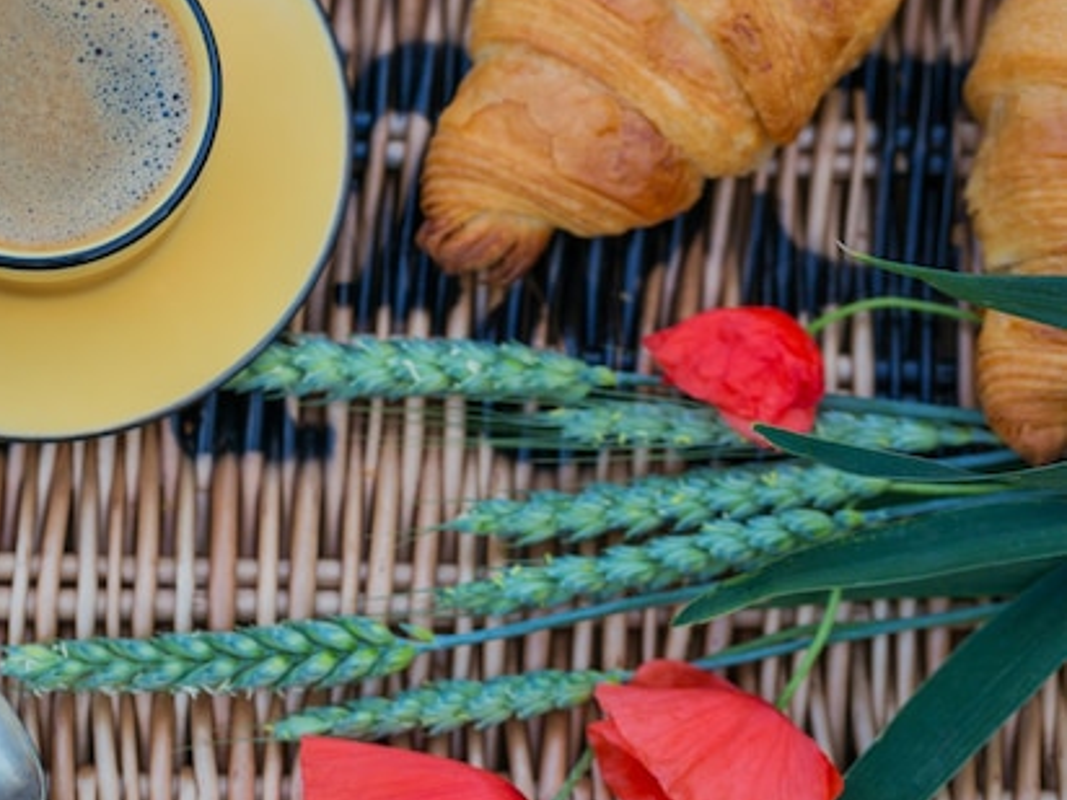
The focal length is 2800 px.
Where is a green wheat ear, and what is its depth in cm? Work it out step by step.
Position in the image: (661, 503)
Opposite edges: (444, 524), (889, 482)
Size in the image = √((889 - 444)² + (524 - 482)²) = 447 px
Physical size ≈ 8.8 cm
Depth = focal length × physical size / size in the image = 2800 × 8.8 / 447 = 55.1 cm
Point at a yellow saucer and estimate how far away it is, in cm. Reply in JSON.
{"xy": [102, 319], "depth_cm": 54.0}
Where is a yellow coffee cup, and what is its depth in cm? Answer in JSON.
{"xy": [27, 110], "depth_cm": 53.2}
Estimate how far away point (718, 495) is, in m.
0.55
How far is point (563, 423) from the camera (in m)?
0.56
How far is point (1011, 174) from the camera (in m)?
0.54
